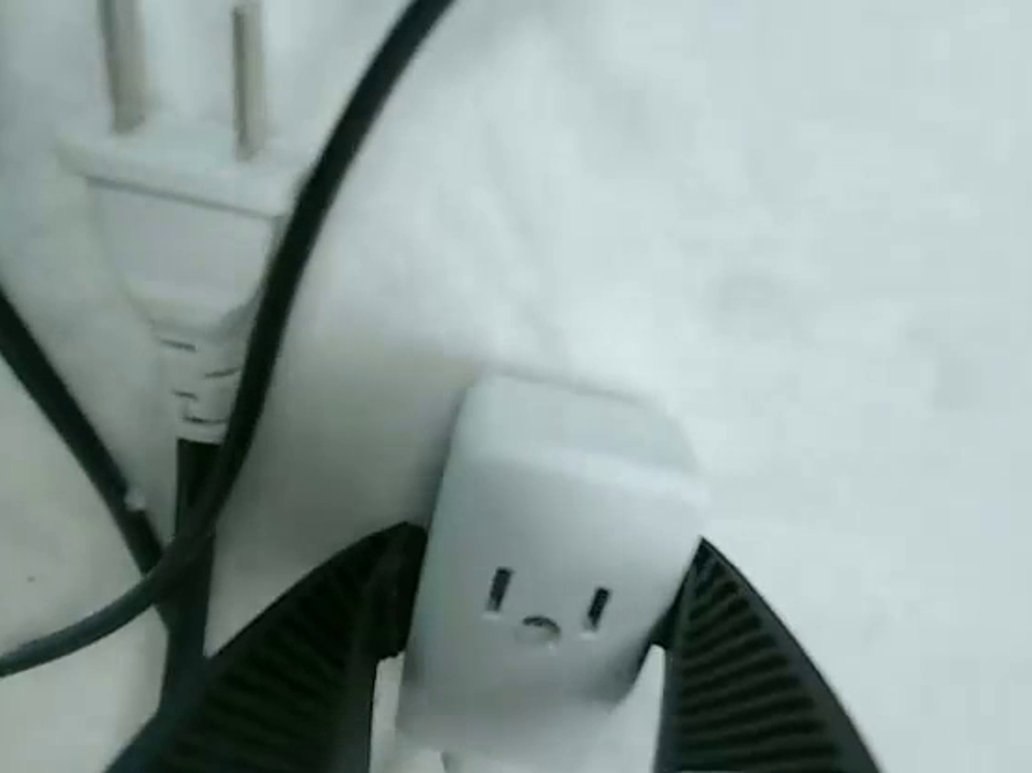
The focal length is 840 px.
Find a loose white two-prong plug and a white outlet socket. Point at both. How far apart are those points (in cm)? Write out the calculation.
Loose white two-prong plug: at (187, 187), depth ~ 10.8 cm
White outlet socket: at (541, 559), depth ~ 11.2 cm
Difference across the image ~ 6.6 cm
Depth difference = 11.2 - 10.8 = 0.4 cm
Distance = sqrt(difference across the image**2 + depth difference**2) = sqrt(6.6**2 + 0.4**2) = 6.6 cm
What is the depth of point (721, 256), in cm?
11.1
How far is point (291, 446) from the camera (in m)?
0.134
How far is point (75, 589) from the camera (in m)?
0.150
